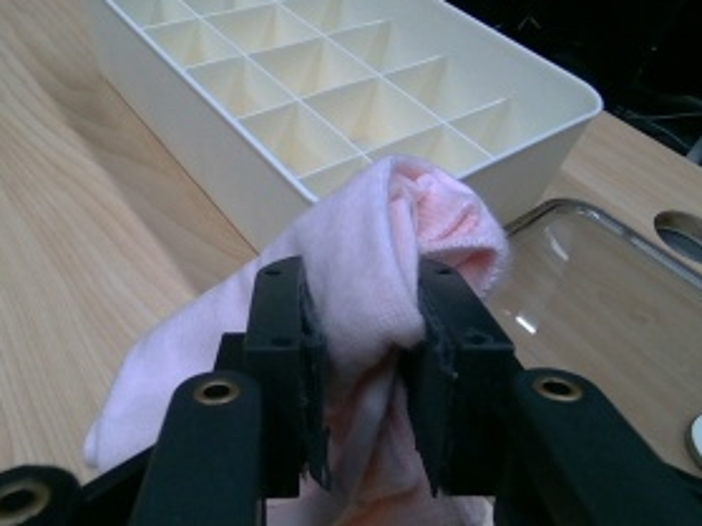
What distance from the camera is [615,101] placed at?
1.776 metres

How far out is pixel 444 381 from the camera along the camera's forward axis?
0.242ft

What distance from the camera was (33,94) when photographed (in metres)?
0.358

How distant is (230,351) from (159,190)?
0.256m

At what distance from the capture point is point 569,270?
0.328m

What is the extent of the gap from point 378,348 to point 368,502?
1.15 inches

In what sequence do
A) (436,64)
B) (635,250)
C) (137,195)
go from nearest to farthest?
(137,195), (635,250), (436,64)

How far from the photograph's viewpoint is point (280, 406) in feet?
0.235

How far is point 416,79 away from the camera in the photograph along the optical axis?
1.221 ft

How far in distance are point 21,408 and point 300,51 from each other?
27.1cm

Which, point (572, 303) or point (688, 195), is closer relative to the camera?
point (572, 303)

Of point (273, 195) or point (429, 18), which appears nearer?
point (273, 195)

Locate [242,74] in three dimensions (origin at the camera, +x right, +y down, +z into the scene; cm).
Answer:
(-6.9, -12.0, 34.3)

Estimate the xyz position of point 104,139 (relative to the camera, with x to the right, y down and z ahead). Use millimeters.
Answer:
(-158, -79, 338)

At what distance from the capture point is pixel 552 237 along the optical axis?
344mm

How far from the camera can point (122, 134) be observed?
0.344m

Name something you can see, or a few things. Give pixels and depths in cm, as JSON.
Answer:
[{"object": "rolled pale pink sock", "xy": [363, 265], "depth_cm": 8.6}]

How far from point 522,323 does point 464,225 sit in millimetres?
209
